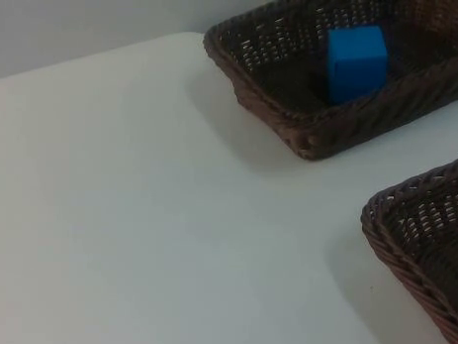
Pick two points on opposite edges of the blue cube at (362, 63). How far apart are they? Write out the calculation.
Real size ≈ 5.4 cm
Edges: (328, 66), (387, 62)
Size in pixels = √((387 - 328)² + (66 - 62)²) = 59 px
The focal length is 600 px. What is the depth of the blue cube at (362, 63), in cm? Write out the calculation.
Depth = focal length × real size / size in pixels = 600 × 5.4 / 59 = 54.9 cm
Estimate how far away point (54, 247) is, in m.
0.537
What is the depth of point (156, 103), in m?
0.663
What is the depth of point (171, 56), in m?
0.721
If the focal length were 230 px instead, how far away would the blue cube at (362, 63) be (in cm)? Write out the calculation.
Depth = focal length × real size / size in pixels = 230 × 5.4 / 59 = 21.1 cm
